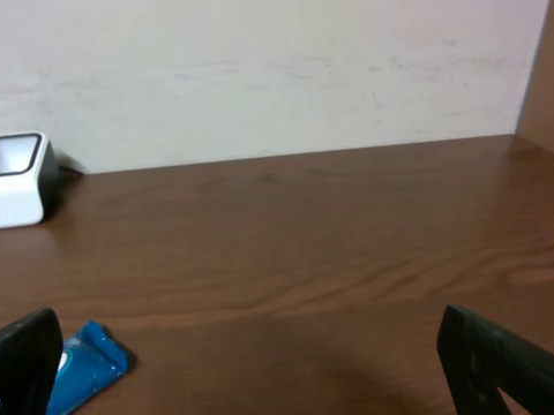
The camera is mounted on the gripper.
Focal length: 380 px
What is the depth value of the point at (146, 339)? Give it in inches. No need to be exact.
12
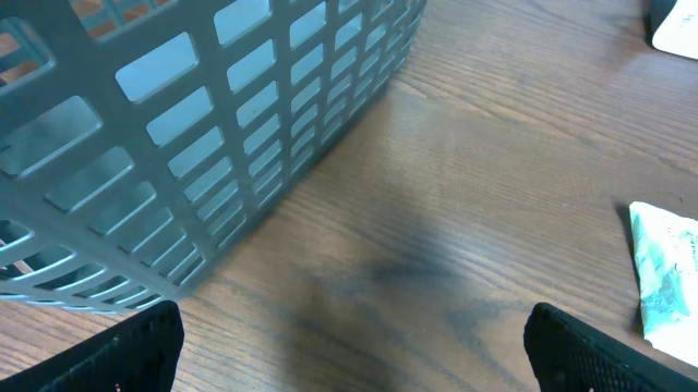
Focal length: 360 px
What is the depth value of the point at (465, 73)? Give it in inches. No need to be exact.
15
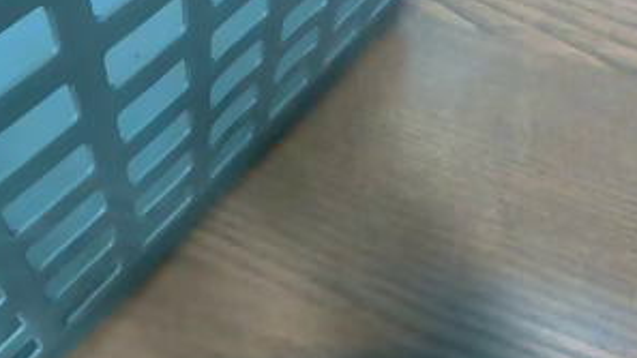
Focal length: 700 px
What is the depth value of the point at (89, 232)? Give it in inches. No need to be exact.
8
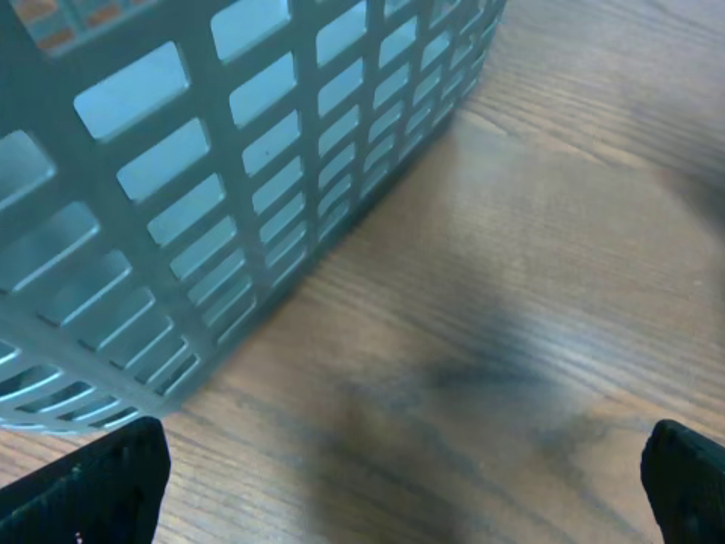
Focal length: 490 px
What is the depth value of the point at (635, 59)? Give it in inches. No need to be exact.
16
